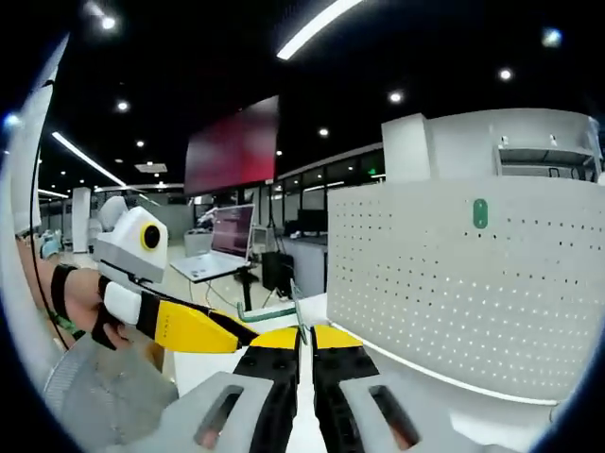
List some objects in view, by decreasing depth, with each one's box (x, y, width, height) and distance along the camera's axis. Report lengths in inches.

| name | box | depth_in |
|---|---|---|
| black computer monitor | [298, 210, 30, 22] | 121.0 |
| silver laptop | [170, 204, 84, 79] | 34.0 |
| large display screen | [184, 96, 94, 99] | 27.3 |

